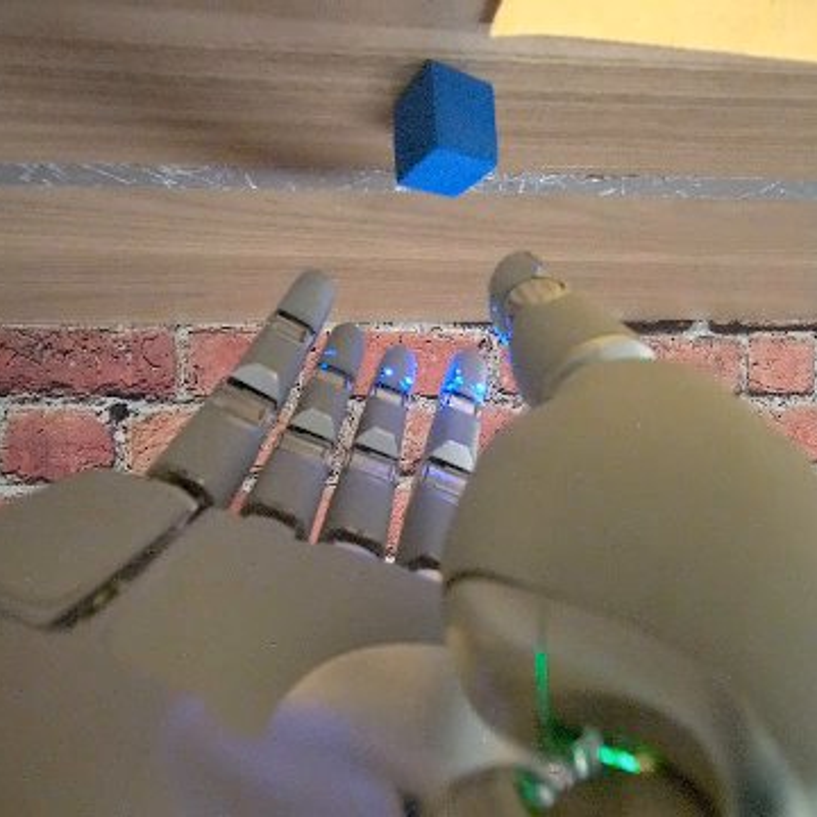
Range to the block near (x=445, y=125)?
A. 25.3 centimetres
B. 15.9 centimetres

B. 15.9 centimetres

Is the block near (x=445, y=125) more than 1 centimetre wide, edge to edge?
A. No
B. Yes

B. Yes

